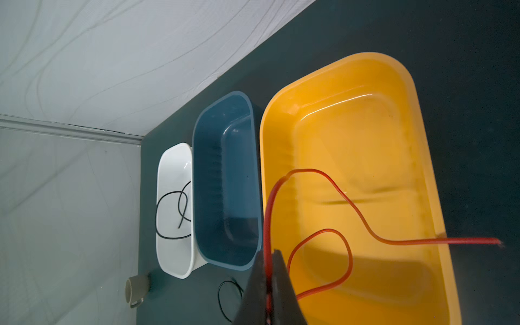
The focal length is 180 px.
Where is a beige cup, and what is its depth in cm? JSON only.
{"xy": [138, 283], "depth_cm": 55.0}
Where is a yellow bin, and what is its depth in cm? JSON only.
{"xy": [342, 122], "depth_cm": 23.4}
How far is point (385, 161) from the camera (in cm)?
20.2
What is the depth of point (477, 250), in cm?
15.6
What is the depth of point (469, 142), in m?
0.165
